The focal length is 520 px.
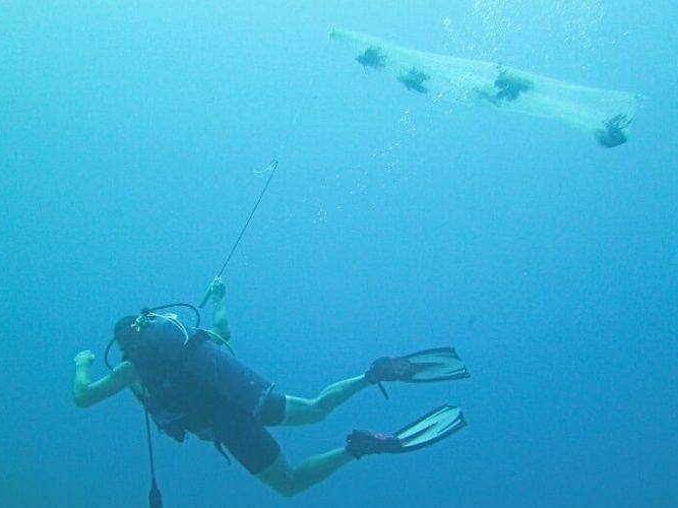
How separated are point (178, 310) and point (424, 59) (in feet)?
56.0

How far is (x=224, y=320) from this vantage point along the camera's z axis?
5630 millimetres

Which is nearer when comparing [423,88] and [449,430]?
[449,430]

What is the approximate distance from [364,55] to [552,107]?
3.09m

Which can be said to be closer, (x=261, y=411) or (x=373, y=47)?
(x=261, y=411)

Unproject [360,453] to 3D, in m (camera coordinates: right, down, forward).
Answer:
(0.19, 1.76, 4.61)

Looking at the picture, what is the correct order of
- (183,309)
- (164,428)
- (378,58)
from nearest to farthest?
1. (164,428)
2. (378,58)
3. (183,309)

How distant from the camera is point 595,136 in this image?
7.29 meters

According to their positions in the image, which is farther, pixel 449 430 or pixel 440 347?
pixel 440 347

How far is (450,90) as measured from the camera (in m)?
8.16

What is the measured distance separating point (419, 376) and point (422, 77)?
4482 millimetres

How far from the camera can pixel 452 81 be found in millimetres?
8053

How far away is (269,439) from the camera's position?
15.1 ft

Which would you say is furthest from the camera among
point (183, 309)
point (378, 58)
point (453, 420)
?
point (183, 309)

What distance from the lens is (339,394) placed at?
488 cm

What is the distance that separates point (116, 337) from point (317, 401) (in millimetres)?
1860

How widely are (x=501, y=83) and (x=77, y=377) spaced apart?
6.77 m

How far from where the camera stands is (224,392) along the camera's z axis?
410 cm

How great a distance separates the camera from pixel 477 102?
8.08 m

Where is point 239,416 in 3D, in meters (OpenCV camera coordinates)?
(-0.82, 1.34, 4.31)

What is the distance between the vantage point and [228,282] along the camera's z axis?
22.8 m

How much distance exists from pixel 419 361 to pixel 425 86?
4.21m

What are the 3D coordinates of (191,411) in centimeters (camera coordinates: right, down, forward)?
(-117, 126, 416)
